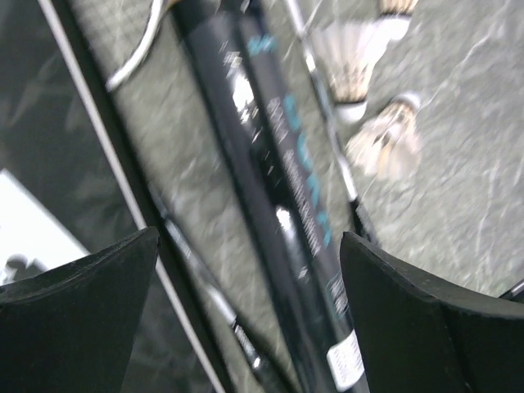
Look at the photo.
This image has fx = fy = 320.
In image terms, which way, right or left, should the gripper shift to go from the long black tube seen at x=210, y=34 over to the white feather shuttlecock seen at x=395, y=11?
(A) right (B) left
A
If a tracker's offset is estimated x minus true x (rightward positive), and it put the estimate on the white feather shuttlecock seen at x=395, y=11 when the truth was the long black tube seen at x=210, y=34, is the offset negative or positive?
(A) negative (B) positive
B
